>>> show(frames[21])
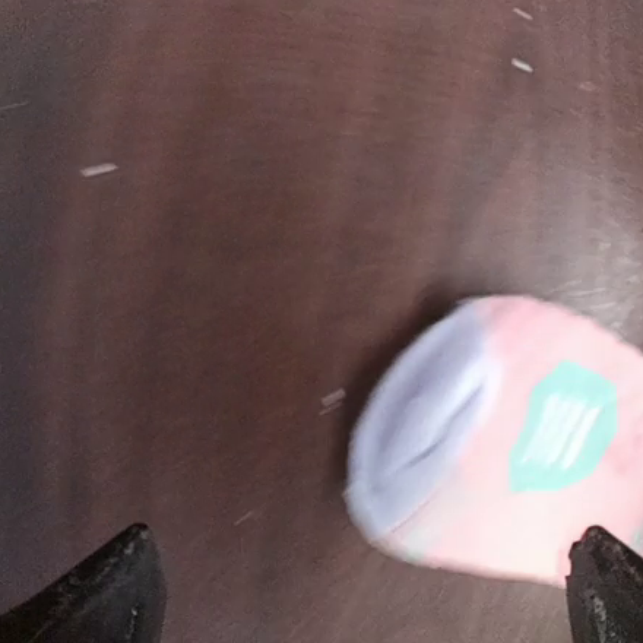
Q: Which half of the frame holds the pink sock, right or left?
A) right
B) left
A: A)
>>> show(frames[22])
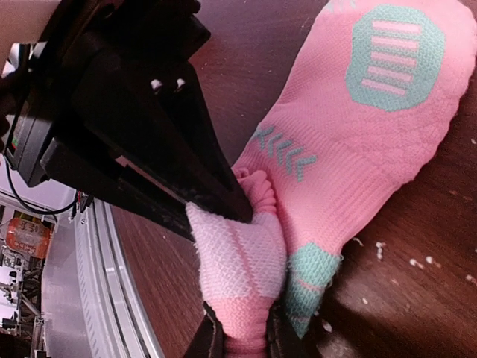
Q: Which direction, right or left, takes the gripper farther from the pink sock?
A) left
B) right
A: A)
